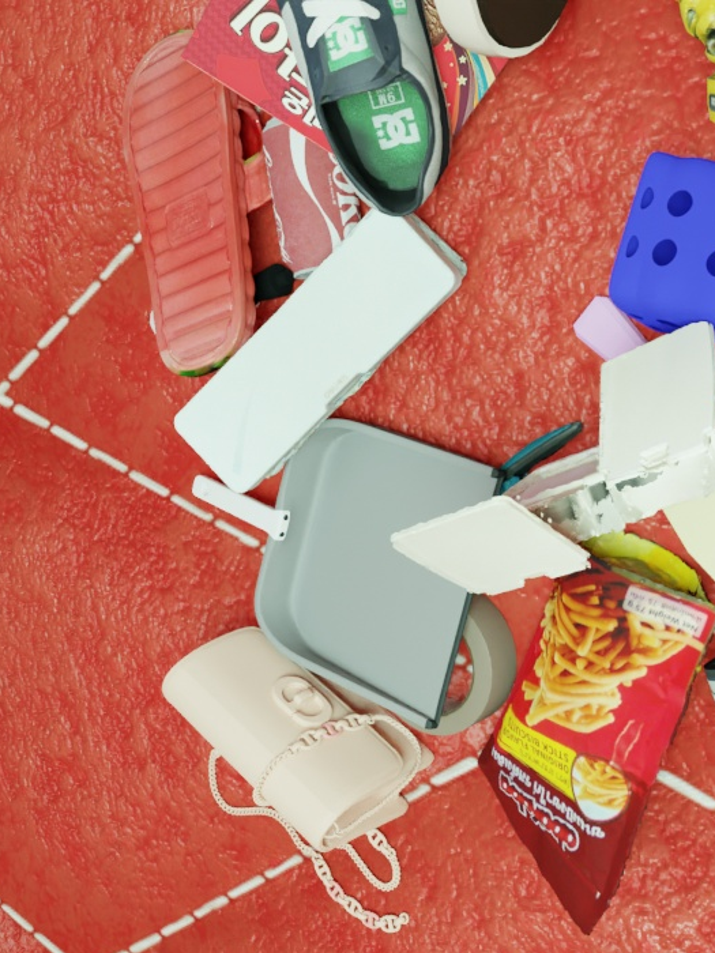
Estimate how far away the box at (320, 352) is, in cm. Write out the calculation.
Edges: (434, 231), (207, 464)
Real size across the view ≈ 19.8 cm
Size in the image = √((434 − 207)² + (464 − 231)²) = 325 px
Focal length ≈ 1250 px
Depth = focal length × real size ÷ size in the image = 1250 × 19.8 ÷ 325 = 76.2 cm
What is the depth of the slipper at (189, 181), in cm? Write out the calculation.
Edges: (171, 34), (222, 365)
Real size across the view ≈ 22.3 cm
Size in the image = √((222 − 171)² + (365 − 34)²) = 335 px
Depth = focal length × real size ÷ size in the image = 1250 × 22.3 ÷ 335 = 83.2 cm
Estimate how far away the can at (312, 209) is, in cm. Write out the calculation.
Edges: (277, 118), (304, 279)
Real size across the view ≈ 10.3 cm
Size in the image = √((304 − 277)² + (279 − 118)²) = 163 px
Depth = focal length × real size ÷ size in the image = 1250 × 10.3 ÷ 163 = 79.0 cm
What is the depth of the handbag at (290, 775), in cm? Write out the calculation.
Edges: (163, 677), (401, 873)
Real size across the view ≈ 20.6 cm
Size in the image = √((401 − 163)² + (873 − 677)²) = 308 px
Depth = focal length × real size ÷ size in the image = 1250 × 20.6 ÷ 308 = 83.6 cm
